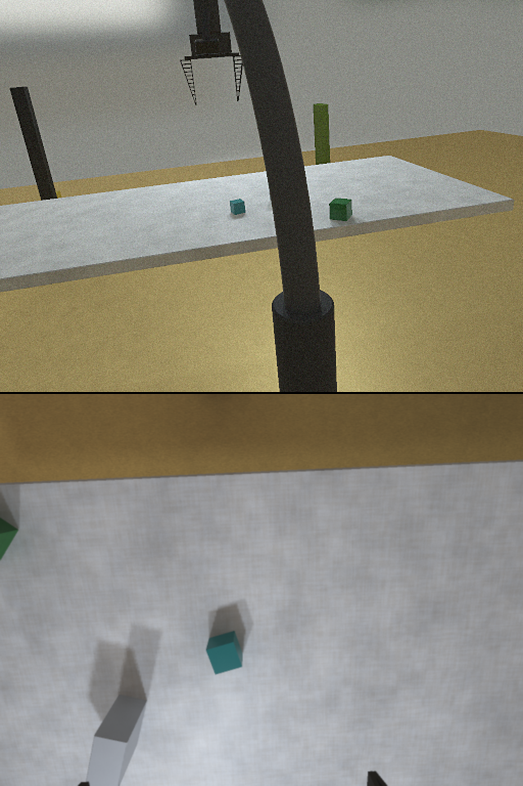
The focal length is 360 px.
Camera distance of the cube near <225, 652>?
38.6cm
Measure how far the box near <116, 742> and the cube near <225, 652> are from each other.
14.0cm
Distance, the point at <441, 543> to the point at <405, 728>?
23.6cm
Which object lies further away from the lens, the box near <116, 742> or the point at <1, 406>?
The point at <1, 406>
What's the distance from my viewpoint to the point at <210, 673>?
42.8cm
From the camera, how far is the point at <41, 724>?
44.0cm
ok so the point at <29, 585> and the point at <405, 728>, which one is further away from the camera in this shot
The point at <405, 728>
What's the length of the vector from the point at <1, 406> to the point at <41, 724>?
102.4cm
